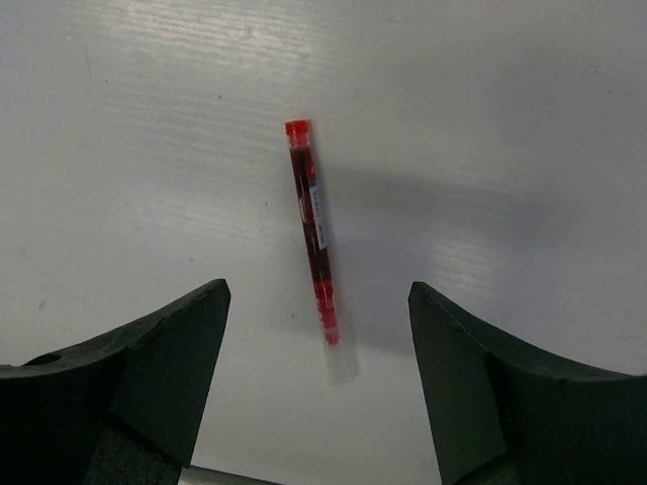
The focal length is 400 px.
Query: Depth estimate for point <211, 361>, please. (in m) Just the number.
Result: 0.134
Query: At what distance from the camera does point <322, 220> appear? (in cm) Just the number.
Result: 18.7
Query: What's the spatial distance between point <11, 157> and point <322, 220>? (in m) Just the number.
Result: 0.155
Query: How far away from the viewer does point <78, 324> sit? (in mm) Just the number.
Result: 227
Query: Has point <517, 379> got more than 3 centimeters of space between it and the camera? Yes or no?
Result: Yes
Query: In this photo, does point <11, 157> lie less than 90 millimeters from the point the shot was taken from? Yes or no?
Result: No
